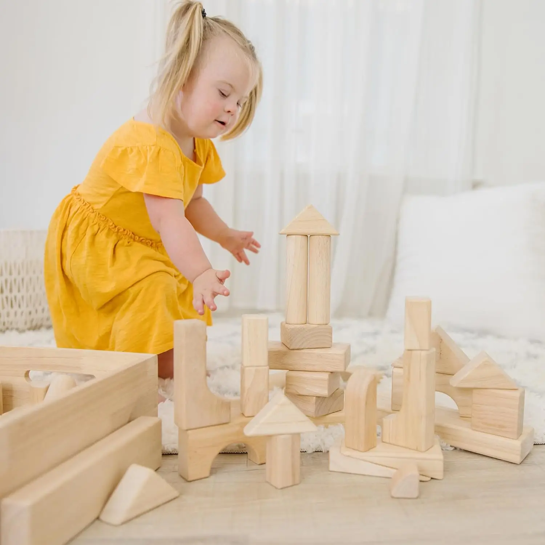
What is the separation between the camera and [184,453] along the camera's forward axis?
62 cm

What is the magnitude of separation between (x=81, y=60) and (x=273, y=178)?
68 centimetres

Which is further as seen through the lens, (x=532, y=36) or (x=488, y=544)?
(x=532, y=36)

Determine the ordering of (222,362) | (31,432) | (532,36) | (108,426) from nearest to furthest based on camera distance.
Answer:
(31,432) → (108,426) → (222,362) → (532,36)

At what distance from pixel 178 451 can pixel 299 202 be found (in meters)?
1.09

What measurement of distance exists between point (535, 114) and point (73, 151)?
1.39 meters

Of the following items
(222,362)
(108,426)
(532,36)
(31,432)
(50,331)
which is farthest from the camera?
(532,36)

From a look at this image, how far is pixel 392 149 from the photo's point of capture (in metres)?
1.64

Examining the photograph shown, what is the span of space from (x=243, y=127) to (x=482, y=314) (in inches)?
28.5

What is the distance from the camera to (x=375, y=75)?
161cm

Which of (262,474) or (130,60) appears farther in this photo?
(130,60)

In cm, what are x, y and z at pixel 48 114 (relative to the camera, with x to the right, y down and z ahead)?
(-68, -48, 169)

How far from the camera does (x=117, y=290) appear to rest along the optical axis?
3.35ft

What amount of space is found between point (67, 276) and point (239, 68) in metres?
0.51

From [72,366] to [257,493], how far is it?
0.31 metres

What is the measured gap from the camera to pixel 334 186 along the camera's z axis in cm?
162

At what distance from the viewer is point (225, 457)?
2.28 feet

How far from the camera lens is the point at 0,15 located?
166cm

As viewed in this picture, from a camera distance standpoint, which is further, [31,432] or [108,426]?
[108,426]

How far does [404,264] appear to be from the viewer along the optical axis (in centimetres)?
156

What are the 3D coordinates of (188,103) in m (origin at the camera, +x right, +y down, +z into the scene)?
(-0.15, -0.30, 0.99)

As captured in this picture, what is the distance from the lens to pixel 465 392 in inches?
29.0

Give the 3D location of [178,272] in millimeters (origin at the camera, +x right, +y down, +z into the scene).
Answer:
(-192, 0, 1139)
